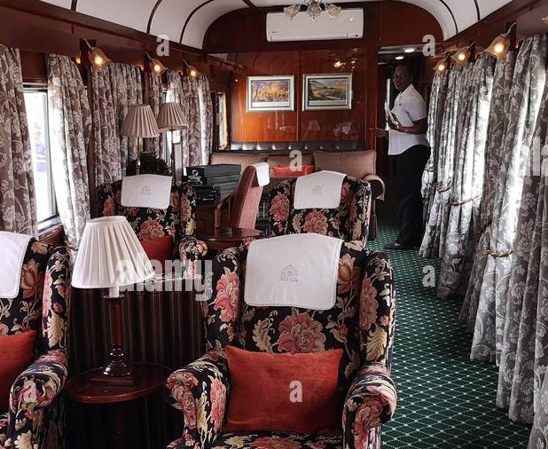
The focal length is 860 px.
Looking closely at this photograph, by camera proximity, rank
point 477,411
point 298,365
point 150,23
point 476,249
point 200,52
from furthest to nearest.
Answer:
point 200,52, point 150,23, point 476,249, point 477,411, point 298,365

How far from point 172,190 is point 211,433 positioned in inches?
161

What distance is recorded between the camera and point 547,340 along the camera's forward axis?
170 inches

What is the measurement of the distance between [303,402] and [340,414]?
0.18 meters

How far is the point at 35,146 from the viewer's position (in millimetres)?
6991

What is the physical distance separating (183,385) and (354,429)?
64 cm

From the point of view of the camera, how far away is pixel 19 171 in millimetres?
5454

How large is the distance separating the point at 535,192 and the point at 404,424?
1.45m

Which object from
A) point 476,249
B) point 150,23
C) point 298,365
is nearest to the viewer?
point 298,365

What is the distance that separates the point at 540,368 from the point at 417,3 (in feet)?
30.2

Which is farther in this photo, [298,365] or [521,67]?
[521,67]

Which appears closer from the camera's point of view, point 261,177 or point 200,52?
point 261,177

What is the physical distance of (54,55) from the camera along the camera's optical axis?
642 cm

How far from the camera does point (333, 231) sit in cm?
690

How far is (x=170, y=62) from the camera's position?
1067 cm

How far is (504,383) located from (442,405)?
373 millimetres

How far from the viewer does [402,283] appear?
351 inches

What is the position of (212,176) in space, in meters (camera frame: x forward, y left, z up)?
(9.79, 0.70, 0.54)

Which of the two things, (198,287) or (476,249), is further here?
(476,249)

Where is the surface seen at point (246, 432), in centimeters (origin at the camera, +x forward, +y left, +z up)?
(338, 11, -83)

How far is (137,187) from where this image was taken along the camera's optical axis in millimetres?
7118

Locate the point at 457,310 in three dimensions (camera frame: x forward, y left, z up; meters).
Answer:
(7.75, -1.59, -0.76)

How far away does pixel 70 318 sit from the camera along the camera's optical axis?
4033 millimetres
